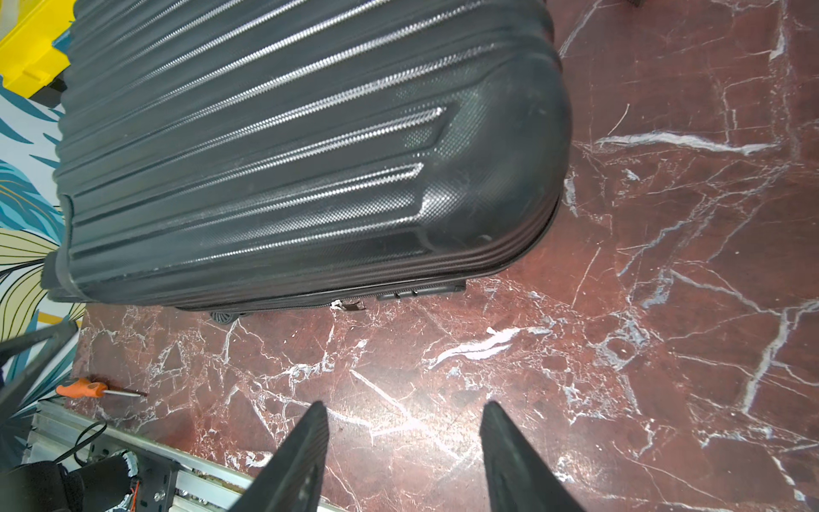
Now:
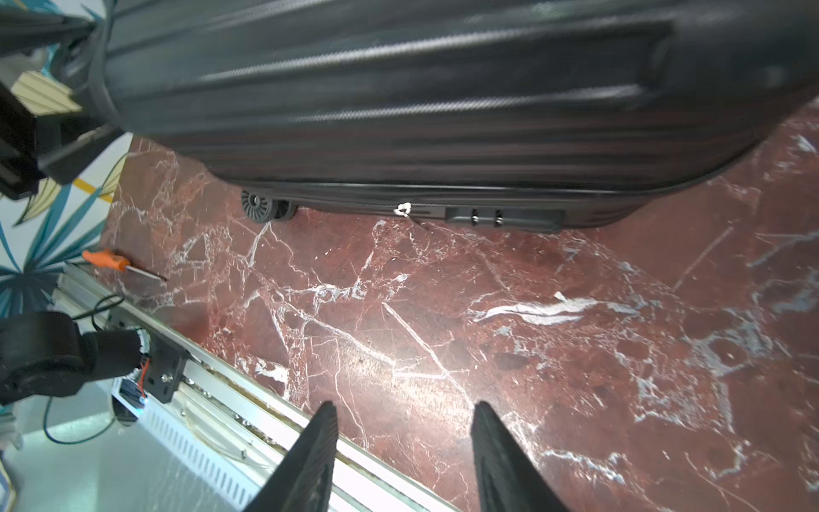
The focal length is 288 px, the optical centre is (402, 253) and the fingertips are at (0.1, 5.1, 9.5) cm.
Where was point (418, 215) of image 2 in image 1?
[351, 305]
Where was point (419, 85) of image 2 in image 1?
[301, 260]
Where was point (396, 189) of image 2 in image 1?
[326, 294]
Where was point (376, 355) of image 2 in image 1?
[353, 420]
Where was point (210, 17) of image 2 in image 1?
[150, 229]
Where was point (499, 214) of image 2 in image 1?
[413, 290]
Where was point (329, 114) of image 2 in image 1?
[248, 279]
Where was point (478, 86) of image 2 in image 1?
[338, 253]
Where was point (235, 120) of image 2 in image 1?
[180, 288]
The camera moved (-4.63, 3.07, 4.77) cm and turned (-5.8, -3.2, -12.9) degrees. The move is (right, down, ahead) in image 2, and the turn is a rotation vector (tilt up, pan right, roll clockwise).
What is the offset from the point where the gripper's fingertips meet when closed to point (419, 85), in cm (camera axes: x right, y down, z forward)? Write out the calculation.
Same point in image 1: (301, 260)
Lens distortion: small, but non-square pixels can throw off triangulation
Depth by eye ≈ 9.9 cm
Right of the camera ≈ 0.6 cm
Down from the camera ≈ -5.4 cm
Offset = (right, down, depth) − fingertips = (0.6, -5.4, 9.9) − (0.1, 5.1, 9.5) = (0.5, -10.5, 0.4) cm
If I closed now, would that point be between the fingertips? no
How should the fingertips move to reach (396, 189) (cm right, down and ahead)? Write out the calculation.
Same point in image 1: (326, 294)
Lens distortion: small, but non-square pixels can throw off triangulation
Depth by eye ≈ 17.4 cm
Right of the camera ≈ -0.4 cm
Down from the camera ≈ -3.6 cm
Offset = (right, down, depth) − fingertips = (-0.4, -3.6, 17.4) − (0.1, 5.1, 9.5) = (-0.5, -8.7, 7.9) cm
If I closed now, would that point be between the fingertips? no
